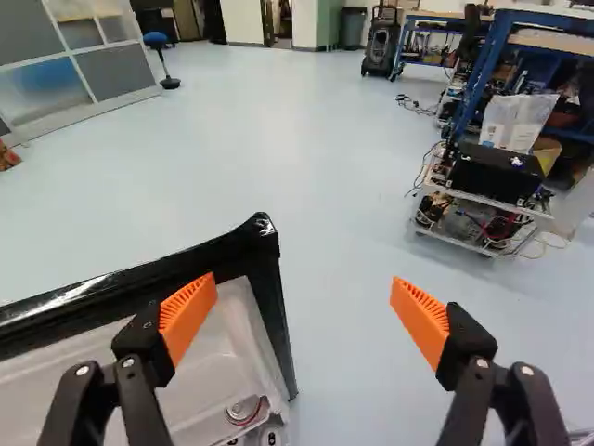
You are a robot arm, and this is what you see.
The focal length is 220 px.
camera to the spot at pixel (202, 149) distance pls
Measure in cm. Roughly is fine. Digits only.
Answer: 203
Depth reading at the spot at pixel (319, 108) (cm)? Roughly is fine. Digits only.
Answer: 281
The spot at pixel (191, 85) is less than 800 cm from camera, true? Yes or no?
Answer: yes
